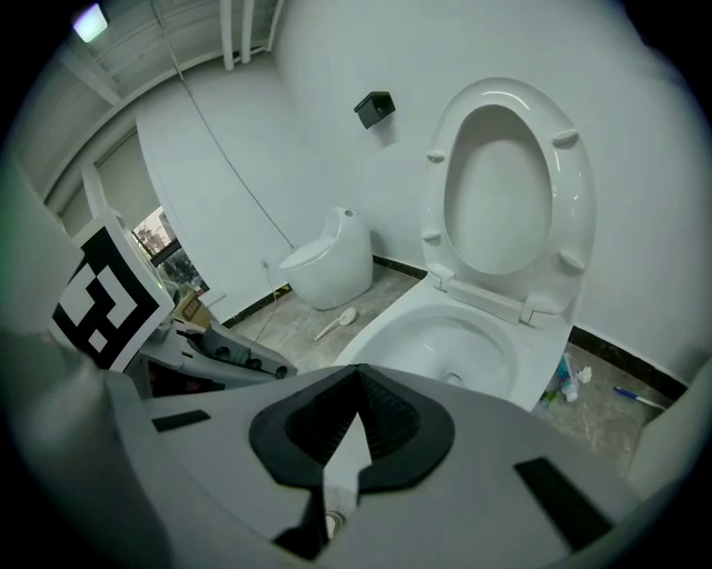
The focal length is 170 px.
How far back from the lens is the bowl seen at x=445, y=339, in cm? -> I'd say 44.0 centimeters.
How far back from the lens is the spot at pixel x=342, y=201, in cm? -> I'd say 152.1 centimeters.
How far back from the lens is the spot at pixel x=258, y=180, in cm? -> I'd say 133.5 centimeters.
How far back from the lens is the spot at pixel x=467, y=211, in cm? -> I'd say 32.8 centimeters.
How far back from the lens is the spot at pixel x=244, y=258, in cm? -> I'd say 150.7 centimeters.
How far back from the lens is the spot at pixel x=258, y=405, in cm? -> I'd say 5.1 centimeters.
